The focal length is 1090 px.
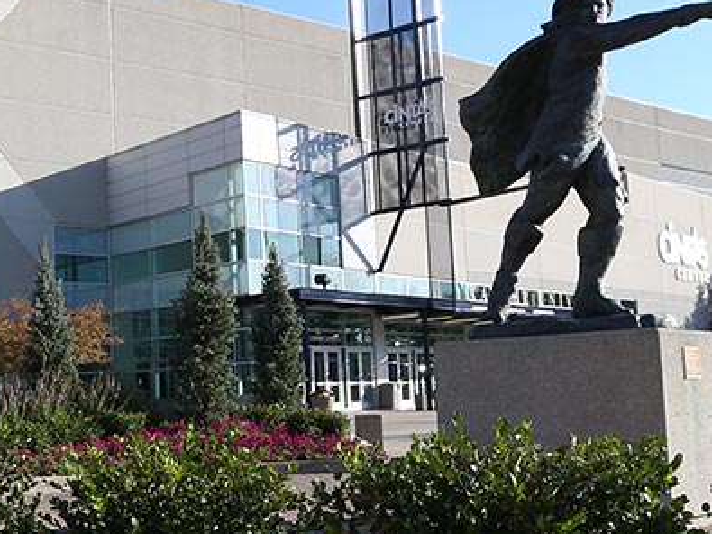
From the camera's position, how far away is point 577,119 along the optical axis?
29.6ft

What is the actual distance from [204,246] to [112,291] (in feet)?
24.3

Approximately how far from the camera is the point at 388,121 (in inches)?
1475

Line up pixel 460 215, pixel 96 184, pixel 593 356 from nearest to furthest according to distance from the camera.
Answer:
pixel 593 356 < pixel 96 184 < pixel 460 215

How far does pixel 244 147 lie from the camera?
3292cm

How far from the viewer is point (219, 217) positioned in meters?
33.1

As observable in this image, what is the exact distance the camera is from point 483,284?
4332cm

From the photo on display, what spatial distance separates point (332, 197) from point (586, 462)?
3349 centimetres

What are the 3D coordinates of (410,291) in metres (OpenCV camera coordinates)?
(1.69, 0.87, 39.29)

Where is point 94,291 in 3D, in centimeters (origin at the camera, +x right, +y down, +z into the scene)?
(-845, 75, 3475)

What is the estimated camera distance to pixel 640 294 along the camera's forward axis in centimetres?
5213

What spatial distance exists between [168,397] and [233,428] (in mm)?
29854

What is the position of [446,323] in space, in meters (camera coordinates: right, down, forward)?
(3.12, 2.15, 42.52)

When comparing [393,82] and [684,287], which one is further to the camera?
[684,287]

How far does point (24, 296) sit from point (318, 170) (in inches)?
414

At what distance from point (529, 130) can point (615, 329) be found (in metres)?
1.90

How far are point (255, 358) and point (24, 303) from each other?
682 cm

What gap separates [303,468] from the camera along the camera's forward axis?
17388 millimetres

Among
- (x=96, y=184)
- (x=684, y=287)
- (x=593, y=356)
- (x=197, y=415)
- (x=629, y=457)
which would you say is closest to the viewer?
(x=629, y=457)

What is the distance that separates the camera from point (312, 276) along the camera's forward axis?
34.8m

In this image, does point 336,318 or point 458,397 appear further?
point 336,318

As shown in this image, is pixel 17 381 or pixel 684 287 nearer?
pixel 17 381

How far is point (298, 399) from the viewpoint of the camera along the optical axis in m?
29.7
